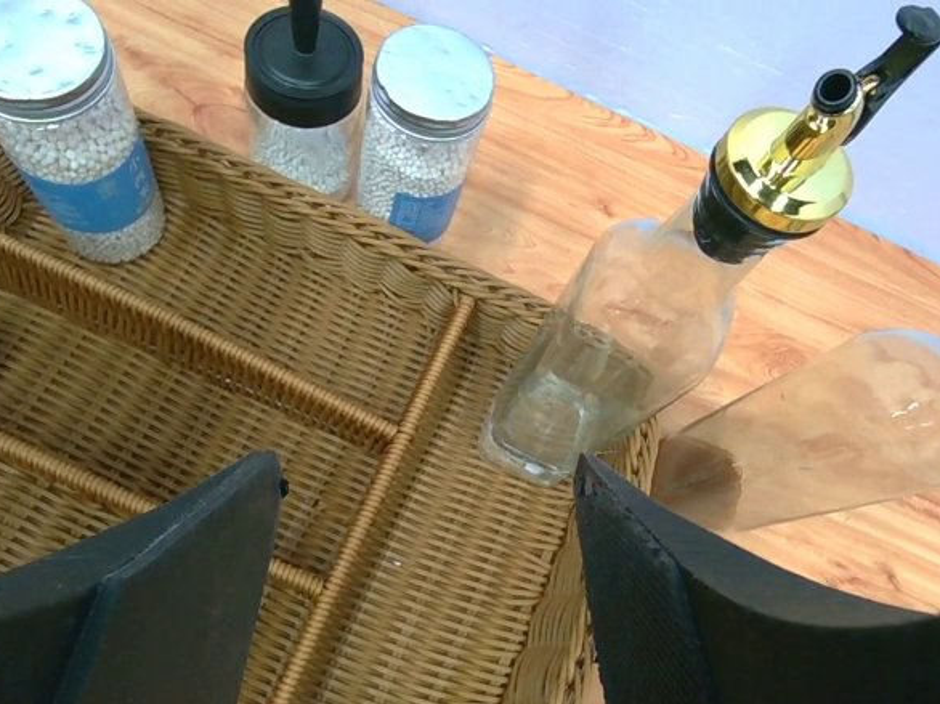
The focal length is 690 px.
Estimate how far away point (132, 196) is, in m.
0.351
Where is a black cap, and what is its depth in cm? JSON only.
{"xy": [305, 48], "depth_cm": 34.9}
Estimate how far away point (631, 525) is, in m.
0.101
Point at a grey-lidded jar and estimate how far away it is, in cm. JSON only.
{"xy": [31, 48], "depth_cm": 26.8}
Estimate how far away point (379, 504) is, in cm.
33.5
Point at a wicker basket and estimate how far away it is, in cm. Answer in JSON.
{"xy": [295, 335], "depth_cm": 41.1}
